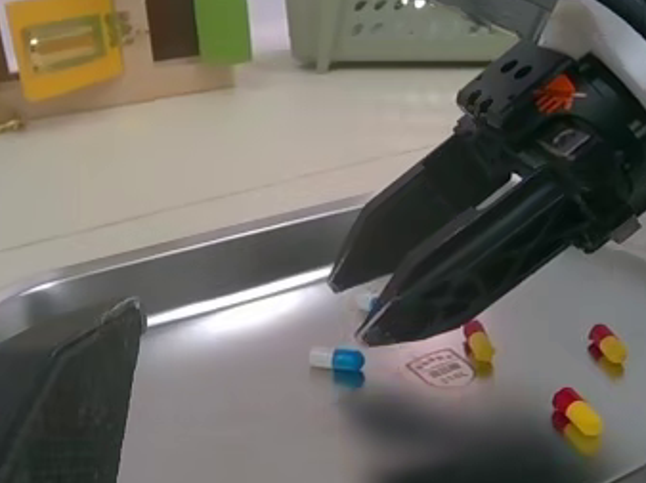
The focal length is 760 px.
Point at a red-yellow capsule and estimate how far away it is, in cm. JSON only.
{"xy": [608, 346], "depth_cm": 26.1}
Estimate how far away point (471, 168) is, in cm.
24.3
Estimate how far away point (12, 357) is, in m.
0.075
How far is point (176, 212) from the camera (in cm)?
42.1
